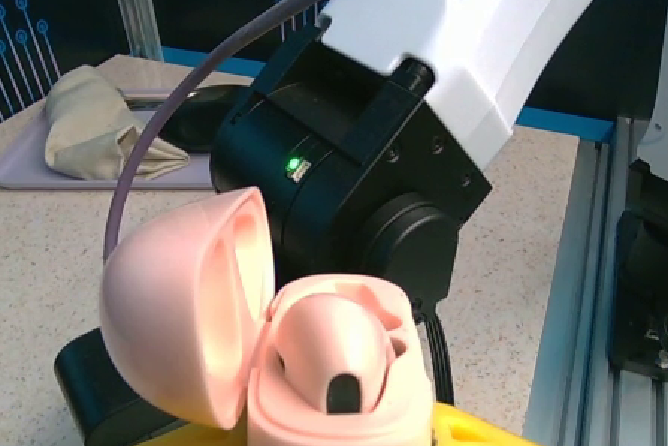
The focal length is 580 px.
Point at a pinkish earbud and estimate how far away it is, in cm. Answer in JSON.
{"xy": [334, 346], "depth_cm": 6.5}
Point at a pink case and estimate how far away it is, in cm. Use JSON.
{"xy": [200, 334], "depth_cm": 6.6}
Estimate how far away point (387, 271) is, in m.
0.161
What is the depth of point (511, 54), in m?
0.176
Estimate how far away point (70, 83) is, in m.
0.741
